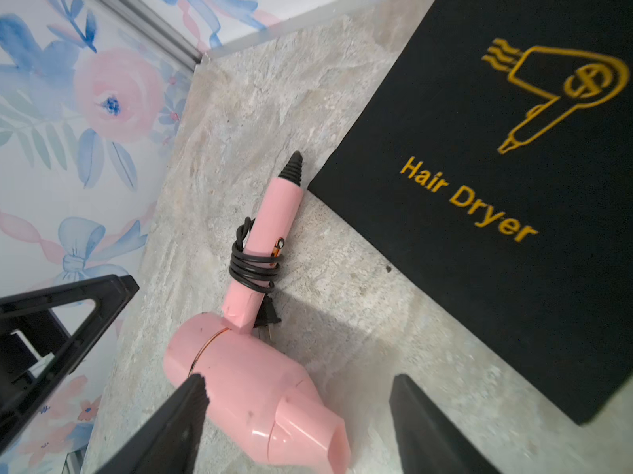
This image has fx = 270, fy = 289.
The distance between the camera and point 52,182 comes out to 39 centimetres.
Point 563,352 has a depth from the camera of 12 centimetres.
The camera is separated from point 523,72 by 15 centimetres.
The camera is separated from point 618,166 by 13 centimetres.
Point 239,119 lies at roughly 31 centimetres from the camera.
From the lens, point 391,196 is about 18 centimetres away.
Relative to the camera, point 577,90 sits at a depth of 14 centimetres.
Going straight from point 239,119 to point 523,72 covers 26 centimetres.
